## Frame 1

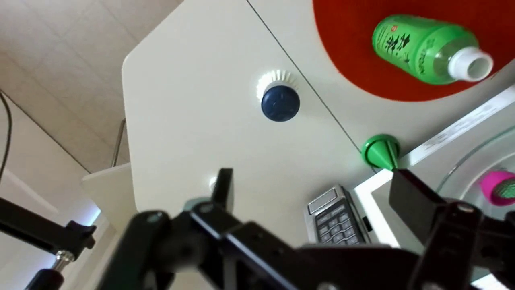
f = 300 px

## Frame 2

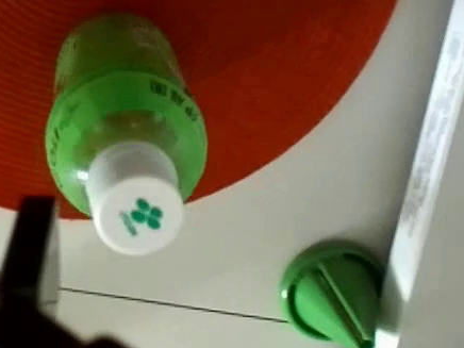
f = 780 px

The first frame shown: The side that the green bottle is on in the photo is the right.
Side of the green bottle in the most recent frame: left.
